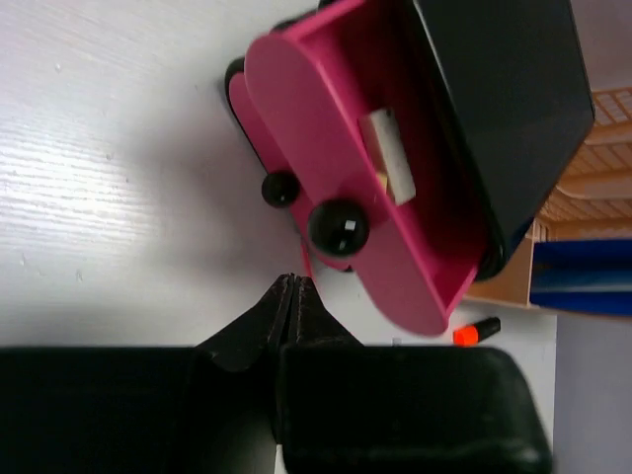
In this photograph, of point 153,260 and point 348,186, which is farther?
point 153,260

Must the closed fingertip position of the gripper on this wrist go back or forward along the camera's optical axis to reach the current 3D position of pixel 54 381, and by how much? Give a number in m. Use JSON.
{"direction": "back", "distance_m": 0.117}

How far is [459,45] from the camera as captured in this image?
19.8 centimetres

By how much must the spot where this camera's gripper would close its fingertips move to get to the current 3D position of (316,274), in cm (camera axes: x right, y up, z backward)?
(1.3, -1.5, -22.3)

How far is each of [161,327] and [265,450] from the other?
0.235 meters

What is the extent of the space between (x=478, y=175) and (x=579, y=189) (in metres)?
0.572

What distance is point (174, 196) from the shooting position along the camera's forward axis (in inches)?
11.52

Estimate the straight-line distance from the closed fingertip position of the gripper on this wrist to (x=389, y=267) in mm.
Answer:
74

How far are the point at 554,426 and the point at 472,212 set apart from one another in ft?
2.386

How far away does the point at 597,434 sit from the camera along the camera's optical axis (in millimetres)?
683

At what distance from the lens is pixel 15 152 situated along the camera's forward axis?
23.5 centimetres

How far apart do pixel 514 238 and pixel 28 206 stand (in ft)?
0.988

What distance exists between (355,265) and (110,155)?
18.4 centimetres

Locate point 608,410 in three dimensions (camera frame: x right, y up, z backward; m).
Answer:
(0.528, -0.298, -0.674)

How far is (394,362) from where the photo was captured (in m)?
0.034

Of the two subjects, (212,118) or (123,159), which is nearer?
(123,159)

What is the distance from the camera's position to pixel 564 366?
72.9 centimetres

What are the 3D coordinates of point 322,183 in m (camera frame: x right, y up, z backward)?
(0.007, 0.029, -0.199)

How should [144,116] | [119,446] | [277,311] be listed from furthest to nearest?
[144,116], [277,311], [119,446]

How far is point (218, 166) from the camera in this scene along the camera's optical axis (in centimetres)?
31.5

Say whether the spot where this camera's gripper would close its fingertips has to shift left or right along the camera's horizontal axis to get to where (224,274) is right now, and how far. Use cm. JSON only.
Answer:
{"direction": "left", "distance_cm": 6.3}

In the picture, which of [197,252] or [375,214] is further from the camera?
[197,252]

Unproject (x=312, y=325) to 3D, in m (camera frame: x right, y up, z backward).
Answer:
(0.001, -0.020, -0.094)

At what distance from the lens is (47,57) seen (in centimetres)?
24.6

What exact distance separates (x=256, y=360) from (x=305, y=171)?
0.145 metres

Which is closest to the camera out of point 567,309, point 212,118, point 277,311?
point 277,311

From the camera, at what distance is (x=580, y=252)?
43.7cm
